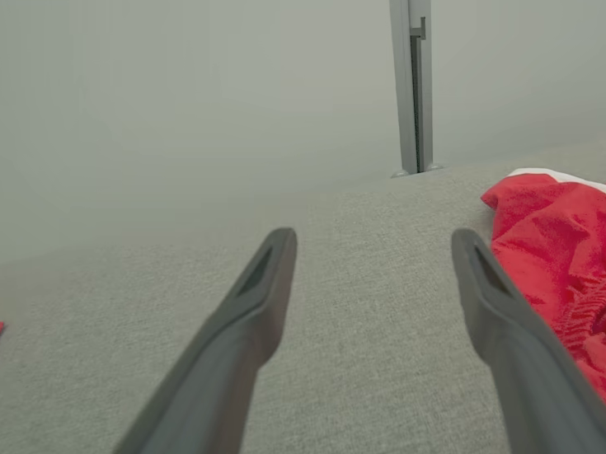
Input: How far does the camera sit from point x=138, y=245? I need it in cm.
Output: 42.5 centimetres, roughly.
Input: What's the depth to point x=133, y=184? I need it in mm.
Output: About 733 millimetres.
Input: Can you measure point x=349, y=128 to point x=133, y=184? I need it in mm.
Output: My estimate is 374 millimetres.
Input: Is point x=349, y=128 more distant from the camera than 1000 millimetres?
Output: No
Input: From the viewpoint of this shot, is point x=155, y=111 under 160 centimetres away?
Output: Yes
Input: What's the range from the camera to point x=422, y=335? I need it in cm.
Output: Approximately 23.3 centimetres.
